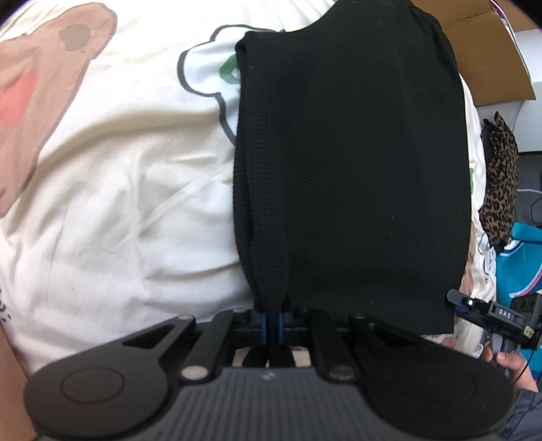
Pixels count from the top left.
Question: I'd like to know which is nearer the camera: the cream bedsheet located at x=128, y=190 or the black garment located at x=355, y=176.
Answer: cream bedsheet

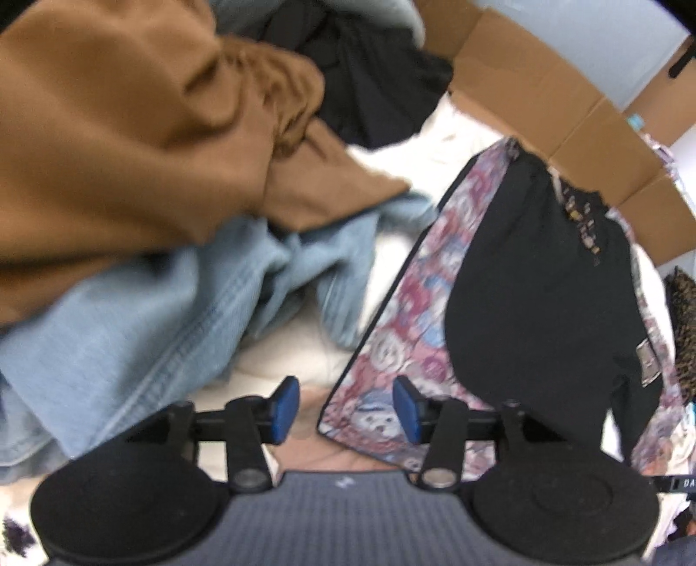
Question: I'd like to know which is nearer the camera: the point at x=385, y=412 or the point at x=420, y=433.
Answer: point at x=420, y=433

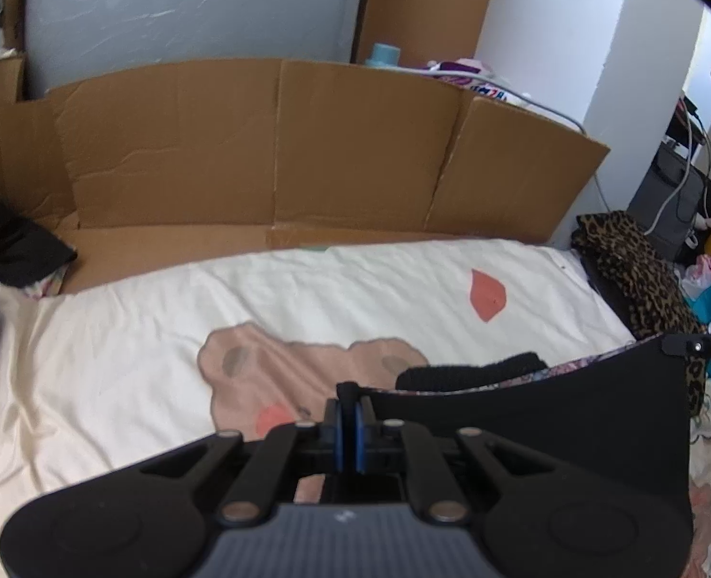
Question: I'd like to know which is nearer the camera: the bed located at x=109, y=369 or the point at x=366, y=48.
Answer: bed located at x=109, y=369

